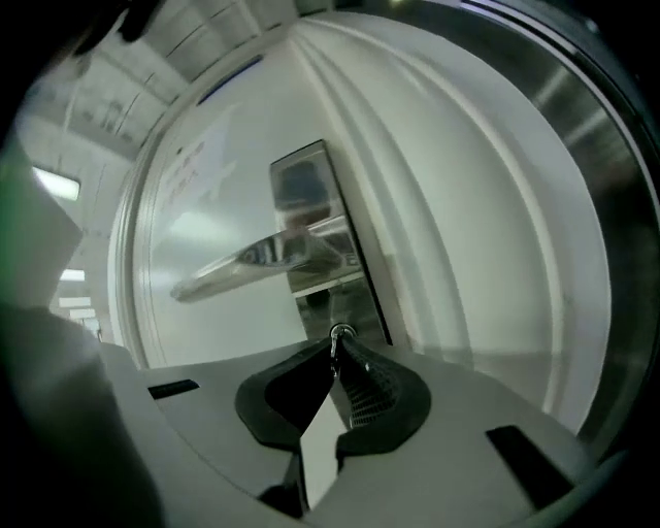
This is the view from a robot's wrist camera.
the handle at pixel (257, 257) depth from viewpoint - 8.0 cm
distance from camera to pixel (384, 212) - 9.7 cm
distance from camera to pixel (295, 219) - 14.0 cm
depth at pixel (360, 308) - 11.6 cm
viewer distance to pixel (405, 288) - 9.2 cm
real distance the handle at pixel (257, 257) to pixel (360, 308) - 8.2 cm
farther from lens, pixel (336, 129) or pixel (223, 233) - pixel (223, 233)
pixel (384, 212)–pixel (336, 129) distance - 12.0 cm
